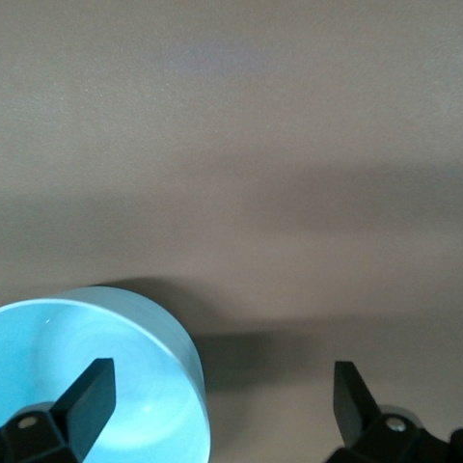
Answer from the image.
Quick sanity check: is the blue bowl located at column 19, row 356 closer than 20 cm to the end effector tips? Return JSON. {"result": true}
